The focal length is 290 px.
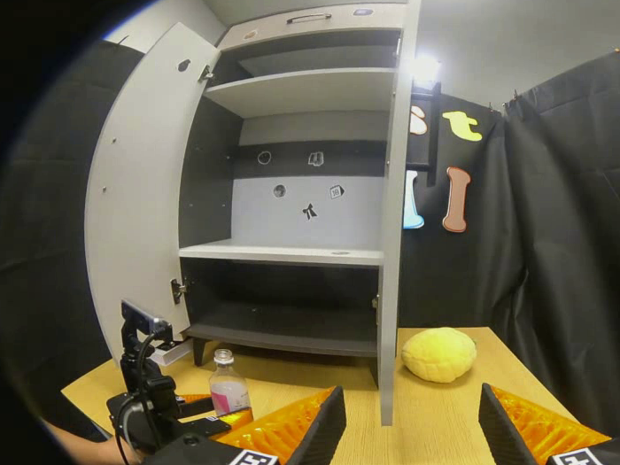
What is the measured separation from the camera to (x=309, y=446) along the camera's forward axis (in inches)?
3.24

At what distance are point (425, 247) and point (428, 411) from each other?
2.516 feet

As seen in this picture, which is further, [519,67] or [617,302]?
[519,67]

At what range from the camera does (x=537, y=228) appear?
90.5cm

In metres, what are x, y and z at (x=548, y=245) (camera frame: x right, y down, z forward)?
(0.925, 0.029, 0.826)

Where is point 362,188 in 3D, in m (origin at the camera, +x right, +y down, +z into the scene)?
(0.152, -0.152, 0.836)

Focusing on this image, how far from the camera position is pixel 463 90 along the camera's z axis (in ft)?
4.196

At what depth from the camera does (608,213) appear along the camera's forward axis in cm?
52.5

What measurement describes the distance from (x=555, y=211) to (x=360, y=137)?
2.719ft

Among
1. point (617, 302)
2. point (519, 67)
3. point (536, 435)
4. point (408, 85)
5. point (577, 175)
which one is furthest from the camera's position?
point (519, 67)

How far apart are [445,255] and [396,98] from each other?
3.260ft

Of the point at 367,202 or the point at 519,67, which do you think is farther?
the point at 519,67

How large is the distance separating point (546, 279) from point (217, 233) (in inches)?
47.64

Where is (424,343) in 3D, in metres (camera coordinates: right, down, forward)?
(0.283, 0.325, 0.633)

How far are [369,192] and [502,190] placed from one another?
2.567 ft

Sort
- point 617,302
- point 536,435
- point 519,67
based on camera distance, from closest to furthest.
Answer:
point 536,435 < point 617,302 < point 519,67

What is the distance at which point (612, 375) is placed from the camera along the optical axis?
0.378 metres

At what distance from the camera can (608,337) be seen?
0.451 meters

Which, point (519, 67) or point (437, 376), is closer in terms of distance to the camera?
point (437, 376)

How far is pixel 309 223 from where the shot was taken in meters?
0.869

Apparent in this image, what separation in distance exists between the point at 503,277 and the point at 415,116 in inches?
37.67

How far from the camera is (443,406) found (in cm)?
47.9

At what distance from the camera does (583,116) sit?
1.995 ft
